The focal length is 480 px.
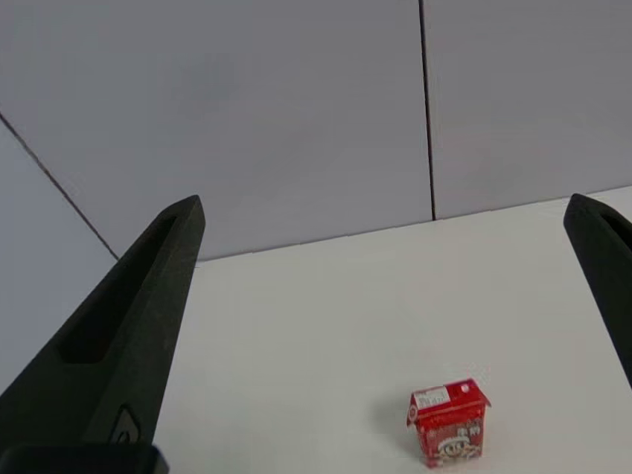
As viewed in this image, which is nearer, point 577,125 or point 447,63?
point 447,63

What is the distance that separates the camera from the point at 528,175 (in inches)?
21.86

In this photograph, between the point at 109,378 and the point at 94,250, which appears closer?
the point at 109,378

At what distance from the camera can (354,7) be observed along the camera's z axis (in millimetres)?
418

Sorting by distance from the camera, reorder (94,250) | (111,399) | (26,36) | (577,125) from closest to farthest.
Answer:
(111,399), (26,36), (577,125), (94,250)

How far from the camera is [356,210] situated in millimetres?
588

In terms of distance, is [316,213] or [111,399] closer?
[111,399]

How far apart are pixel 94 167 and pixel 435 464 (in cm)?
45.2

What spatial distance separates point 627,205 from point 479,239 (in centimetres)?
18.3

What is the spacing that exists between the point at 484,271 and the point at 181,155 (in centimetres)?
35.9

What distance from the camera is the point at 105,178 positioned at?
54.5cm

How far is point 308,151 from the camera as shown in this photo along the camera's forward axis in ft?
1.725

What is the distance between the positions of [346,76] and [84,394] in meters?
0.437

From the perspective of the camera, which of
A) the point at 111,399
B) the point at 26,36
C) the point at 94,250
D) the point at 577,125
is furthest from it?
the point at 94,250

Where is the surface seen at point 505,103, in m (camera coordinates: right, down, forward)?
(0.200, -0.140, 0.488)

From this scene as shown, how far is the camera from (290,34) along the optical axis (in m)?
0.435

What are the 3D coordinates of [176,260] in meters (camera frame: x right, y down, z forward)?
(-0.029, 0.005, 0.104)

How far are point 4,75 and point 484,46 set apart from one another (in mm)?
447

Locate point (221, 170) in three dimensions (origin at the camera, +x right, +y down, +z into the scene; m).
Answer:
(-0.103, -0.074, 0.542)

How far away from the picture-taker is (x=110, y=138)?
1.675ft

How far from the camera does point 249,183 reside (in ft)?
1.826

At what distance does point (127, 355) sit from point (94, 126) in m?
0.480

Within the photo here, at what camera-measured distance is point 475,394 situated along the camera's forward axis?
1.175ft
